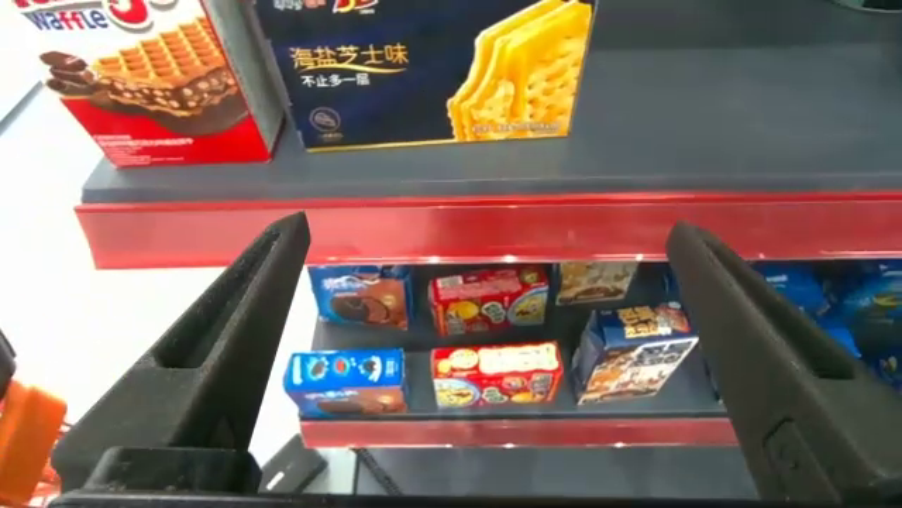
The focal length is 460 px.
Carrying the red wafer box at [155, 62] to the dark blue cracker box at [343, 383] means a horizontal move to the right in the frame.
Against the dark blue cracker box at [343, 383], in depth from the camera, the red wafer box at [155, 62] is closer.
In this shot, the vertical image direction of the dark blue cracker box at [343, 383] with respect to the red wafer box at [155, 62] is down.
